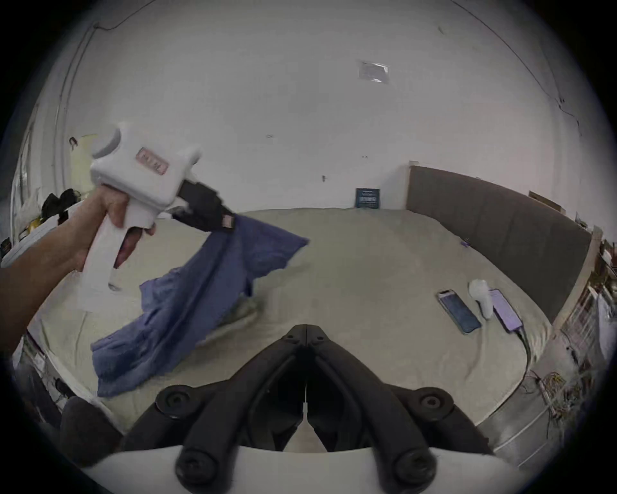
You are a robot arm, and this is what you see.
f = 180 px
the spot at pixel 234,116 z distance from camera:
0.891 m
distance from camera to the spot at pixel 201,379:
0.222 m
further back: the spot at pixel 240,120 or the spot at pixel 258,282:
The spot at pixel 240,120
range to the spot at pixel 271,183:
1.111 m
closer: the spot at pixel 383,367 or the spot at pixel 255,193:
The spot at pixel 383,367
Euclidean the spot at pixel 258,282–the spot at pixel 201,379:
0.282 m
